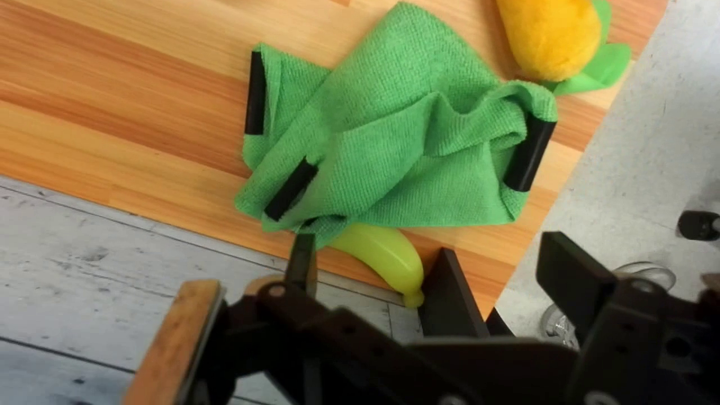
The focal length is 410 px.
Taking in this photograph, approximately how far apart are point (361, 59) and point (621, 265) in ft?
2.992

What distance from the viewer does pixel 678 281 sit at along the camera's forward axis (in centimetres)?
93.1

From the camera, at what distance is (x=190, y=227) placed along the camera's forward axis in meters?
0.305

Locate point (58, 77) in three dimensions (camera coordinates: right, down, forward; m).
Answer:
(-0.195, -0.081, 0.266)

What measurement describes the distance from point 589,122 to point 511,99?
0.073 metres

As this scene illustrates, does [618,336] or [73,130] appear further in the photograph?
[73,130]

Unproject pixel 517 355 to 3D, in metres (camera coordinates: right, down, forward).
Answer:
(0.035, 0.034, 0.092)

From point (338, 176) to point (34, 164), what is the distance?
0.216m

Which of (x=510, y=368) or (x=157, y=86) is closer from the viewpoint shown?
(x=510, y=368)

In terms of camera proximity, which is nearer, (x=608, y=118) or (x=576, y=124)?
(x=576, y=124)

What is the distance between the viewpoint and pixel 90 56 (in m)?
0.263

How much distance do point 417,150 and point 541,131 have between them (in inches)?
2.94

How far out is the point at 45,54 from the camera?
0.857 feet

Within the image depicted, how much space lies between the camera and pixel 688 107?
792 millimetres

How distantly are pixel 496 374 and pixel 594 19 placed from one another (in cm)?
20.8

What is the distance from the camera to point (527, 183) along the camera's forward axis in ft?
0.860

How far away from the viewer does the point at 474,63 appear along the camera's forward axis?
0.246m

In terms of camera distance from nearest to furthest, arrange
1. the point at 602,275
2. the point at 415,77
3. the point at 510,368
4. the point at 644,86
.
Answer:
the point at 510,368 < the point at 602,275 < the point at 415,77 < the point at 644,86

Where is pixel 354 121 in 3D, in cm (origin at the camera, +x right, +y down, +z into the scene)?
(-0.4, -5.0, 25.1)

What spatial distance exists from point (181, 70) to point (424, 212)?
0.183 metres

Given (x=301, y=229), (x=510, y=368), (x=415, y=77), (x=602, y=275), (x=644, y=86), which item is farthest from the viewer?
(x=644, y=86)

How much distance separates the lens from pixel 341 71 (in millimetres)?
248

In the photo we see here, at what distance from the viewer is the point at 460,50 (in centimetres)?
24.4
